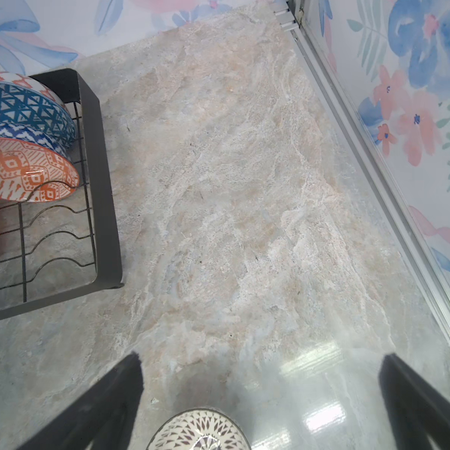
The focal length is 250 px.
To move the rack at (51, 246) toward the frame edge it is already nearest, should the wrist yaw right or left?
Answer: right
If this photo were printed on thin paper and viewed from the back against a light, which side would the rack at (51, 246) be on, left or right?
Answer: right
